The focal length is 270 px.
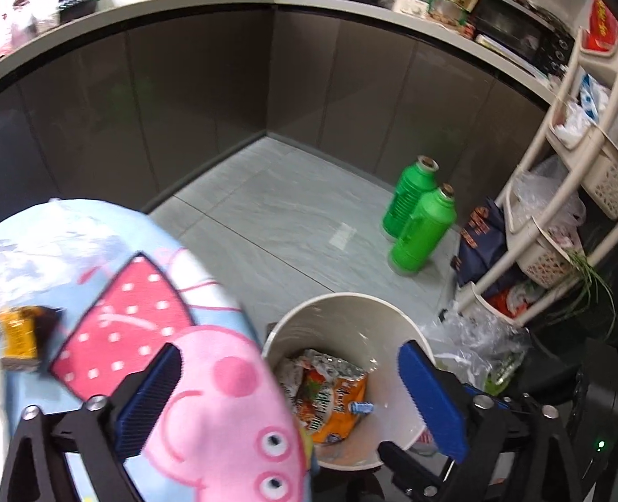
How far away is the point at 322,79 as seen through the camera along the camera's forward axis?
101.5cm

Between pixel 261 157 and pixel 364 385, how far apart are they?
44.80 inches

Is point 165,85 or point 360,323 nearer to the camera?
point 360,323

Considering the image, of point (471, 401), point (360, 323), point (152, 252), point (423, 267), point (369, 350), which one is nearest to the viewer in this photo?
point (471, 401)

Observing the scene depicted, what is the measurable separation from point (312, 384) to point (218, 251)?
641 millimetres

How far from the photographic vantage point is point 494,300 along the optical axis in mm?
698

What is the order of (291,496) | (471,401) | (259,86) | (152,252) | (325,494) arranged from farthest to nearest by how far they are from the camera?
(259,86), (325,494), (152,252), (291,496), (471,401)

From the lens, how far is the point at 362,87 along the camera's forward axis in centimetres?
95.4

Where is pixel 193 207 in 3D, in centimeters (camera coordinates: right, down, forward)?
(-45.3, -17.9, 100.4)

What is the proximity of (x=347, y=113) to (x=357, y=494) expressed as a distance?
132.4 cm

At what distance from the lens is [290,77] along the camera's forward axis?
3.528 ft

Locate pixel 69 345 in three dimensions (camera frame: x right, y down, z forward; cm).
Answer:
(-17.7, 6.6, 13.5)

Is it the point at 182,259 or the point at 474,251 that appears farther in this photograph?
the point at 474,251

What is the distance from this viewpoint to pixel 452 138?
0.896 meters

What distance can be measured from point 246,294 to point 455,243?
0.910m

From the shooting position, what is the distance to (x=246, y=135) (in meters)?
1.255

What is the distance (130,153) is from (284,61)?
30.70 inches

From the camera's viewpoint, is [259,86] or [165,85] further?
[259,86]

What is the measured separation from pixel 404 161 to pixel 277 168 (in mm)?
568

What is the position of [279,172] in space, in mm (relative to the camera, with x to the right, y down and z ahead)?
(-132, -359, 1204)

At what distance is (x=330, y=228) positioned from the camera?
103.4 centimetres

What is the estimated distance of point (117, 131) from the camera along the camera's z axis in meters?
0.633

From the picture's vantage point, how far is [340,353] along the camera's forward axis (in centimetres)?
43.0
